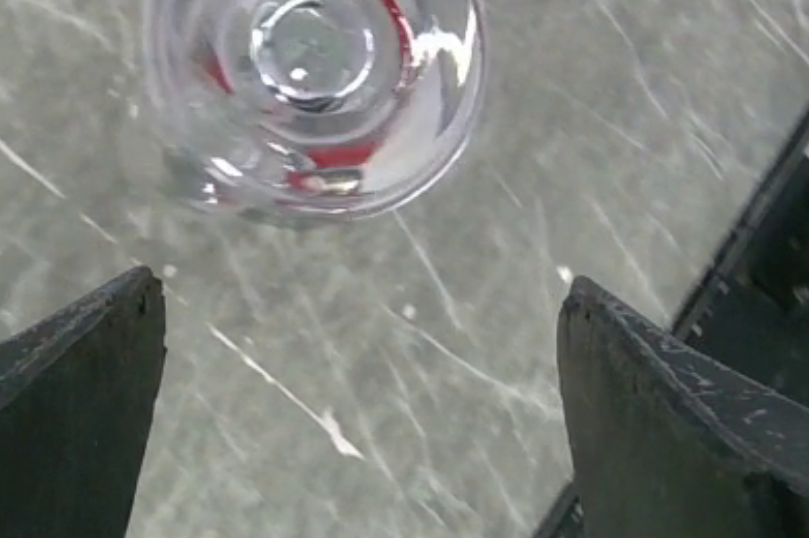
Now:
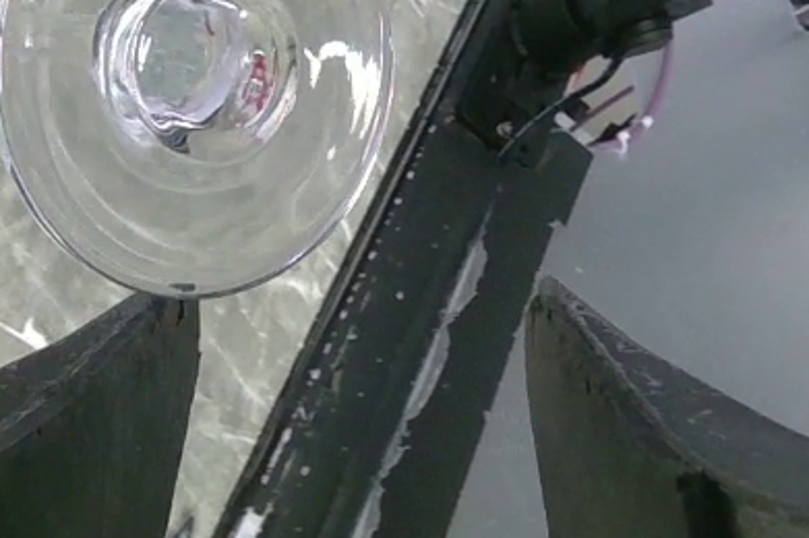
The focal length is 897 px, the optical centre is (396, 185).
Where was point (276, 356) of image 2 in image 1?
[543, 485]
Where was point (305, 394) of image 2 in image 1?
[567, 526]
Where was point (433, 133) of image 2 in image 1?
[726, 293]
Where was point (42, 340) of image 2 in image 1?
[336, 428]
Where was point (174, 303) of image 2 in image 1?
on the gripper
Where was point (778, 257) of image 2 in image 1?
out of view
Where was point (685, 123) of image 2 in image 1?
out of view
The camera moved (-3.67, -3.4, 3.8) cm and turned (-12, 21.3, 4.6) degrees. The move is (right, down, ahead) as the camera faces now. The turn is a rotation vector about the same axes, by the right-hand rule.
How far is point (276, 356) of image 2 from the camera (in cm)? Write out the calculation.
Match in image 1: (543, 485)
Lens distortion: small
Corrected for the turn = (543, 485) rotated by (12, -21.3, -4.6) degrees = (221, 287)
Shift in y = 287 - 356 = -69 px
Pixels from centre = 287 - 185 = 102 px
Depth = (focal length × move down - pixels from centre × move ahead) / shift = (897 × (-3.4) - 102 × 3.8) / (-69) = (-3049.8 - 387.6) / (-69) = -3437.4 / (-69) = 49.8 cm
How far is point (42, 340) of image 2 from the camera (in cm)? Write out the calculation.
Match in image 1: (336, 428)
Lens distortion: small
Corrected for the turn = (336, 428) rotated by (12, -21.3, -4.6) degrees = (-2, 264)
Shift in y = 264 - 340 = -76 px
Pixels from centre = 264 - 185 = 79 px
Depth = (focal length × move down - pixels from centre × move ahead) / shift = (897 × (-3.4) - 79 × 3.8) / (-76) = (-3049.8 - 300.2) / (-76) = -3350 / (-76) = 44.1 cm
